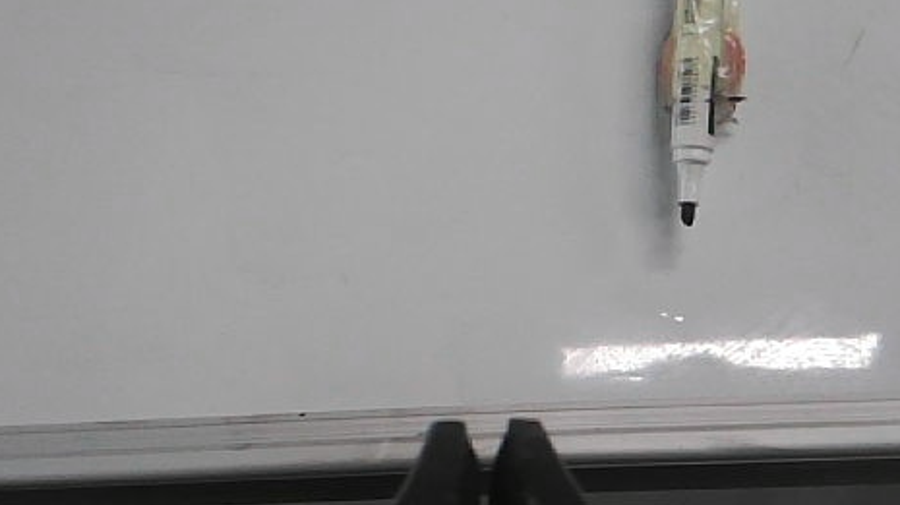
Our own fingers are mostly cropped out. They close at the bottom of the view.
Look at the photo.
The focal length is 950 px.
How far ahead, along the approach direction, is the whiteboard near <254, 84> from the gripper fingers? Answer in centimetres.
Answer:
24.9 centimetres
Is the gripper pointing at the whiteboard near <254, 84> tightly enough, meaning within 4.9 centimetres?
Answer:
No
